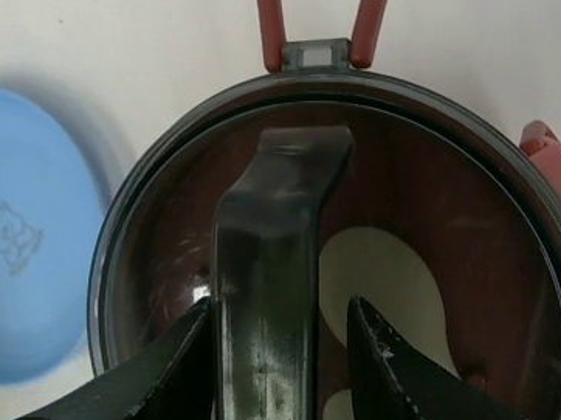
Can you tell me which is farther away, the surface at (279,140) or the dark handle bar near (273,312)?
The surface at (279,140)
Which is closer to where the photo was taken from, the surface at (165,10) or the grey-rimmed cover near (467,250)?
The grey-rimmed cover near (467,250)
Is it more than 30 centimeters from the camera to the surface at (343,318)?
No
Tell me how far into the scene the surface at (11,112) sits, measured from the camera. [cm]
~39.9 centimeters
